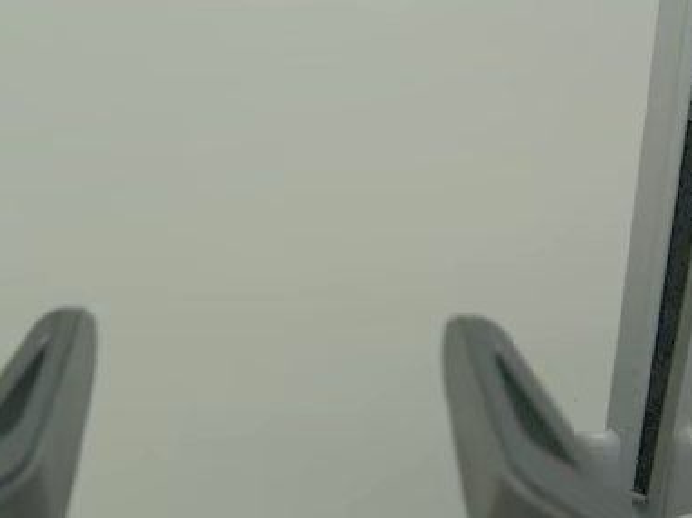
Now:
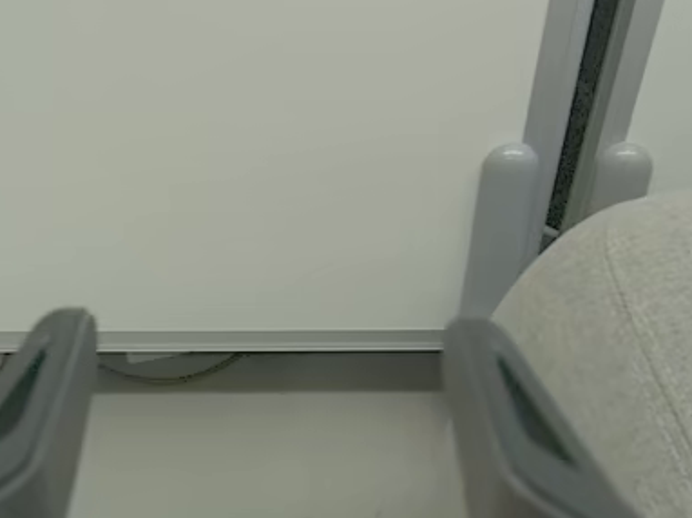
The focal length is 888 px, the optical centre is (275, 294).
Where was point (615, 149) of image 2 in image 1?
[688, 434]
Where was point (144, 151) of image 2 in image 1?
[280, 435]
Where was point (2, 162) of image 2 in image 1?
[163, 442]
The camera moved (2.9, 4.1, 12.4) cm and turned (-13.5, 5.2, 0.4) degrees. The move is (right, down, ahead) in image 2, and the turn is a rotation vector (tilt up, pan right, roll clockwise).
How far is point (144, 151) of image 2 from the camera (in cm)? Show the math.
In image 1: (280, 435)
Lens distortion: small
Without the rotation = (280, 435) rotated by (13.5, -5.2, -0.4) degrees = (199, 225)
Disparity in y = 225 - 151 = 74 px
Pixels from centre = 225 - 294 = -69 px
Depth = (focal length * move down - pixels from centre * move ahead) / disparity = (888 * 4.1 - (-69) * 12.4) / 74 = (3640.8 - (-855.6)) / 74 = 4496.4 / 74 = 60.8 cm
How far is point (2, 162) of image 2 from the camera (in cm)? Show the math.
In image 1: (163, 442)
Lens distortion: small
Without the rotation = (163, 442) rotated by (13.5, -5.2, -0.4) degrees = (82, 233)
Disparity in x = 82 - 2 = 80 px
Pixels from centre = 82 - 275 = -193 px
Depth = (focal length * move right - pixels from centre * move ahead) / disparity = (888 * 2.9 - (-193) * 12.4) / 80 = (2575.2 - (-2393.2)) / 80 = 4968.4 / 80 = 62.1 cm
